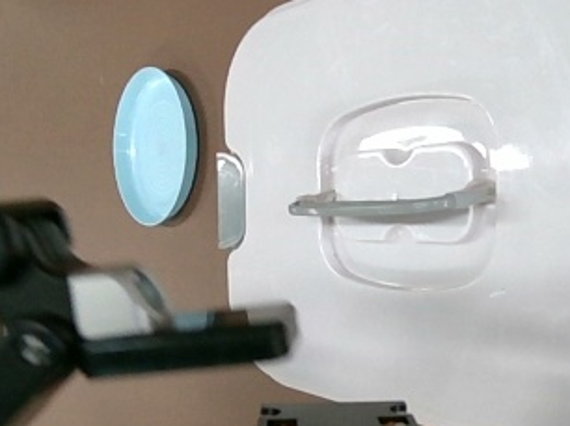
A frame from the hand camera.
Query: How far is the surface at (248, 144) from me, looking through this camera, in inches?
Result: 19 inches
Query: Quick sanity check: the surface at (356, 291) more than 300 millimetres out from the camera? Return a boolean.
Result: true
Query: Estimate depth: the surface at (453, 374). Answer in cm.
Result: 34 centimetres
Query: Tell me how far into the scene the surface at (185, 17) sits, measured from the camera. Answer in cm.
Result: 85 centimetres
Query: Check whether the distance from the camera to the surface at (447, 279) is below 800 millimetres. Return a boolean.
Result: true
